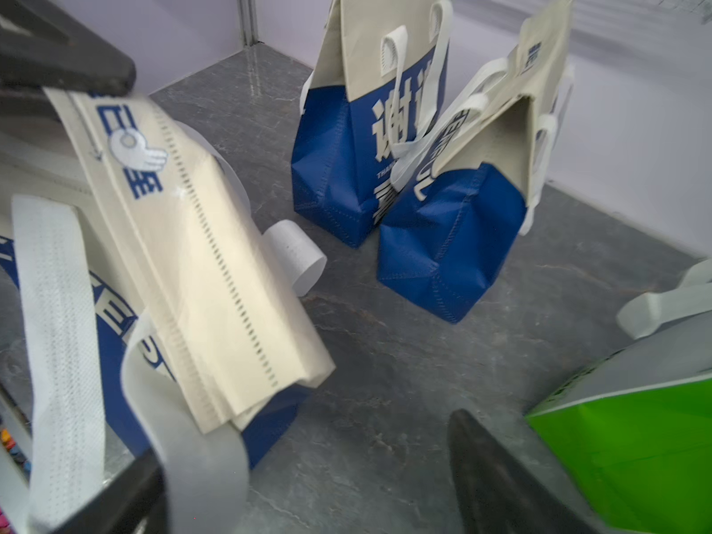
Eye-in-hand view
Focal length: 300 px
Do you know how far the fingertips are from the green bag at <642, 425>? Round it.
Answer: Something like 0.28 metres.
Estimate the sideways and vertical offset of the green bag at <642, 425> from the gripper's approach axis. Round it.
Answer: Shift 0.24 metres right and 0.11 metres down.
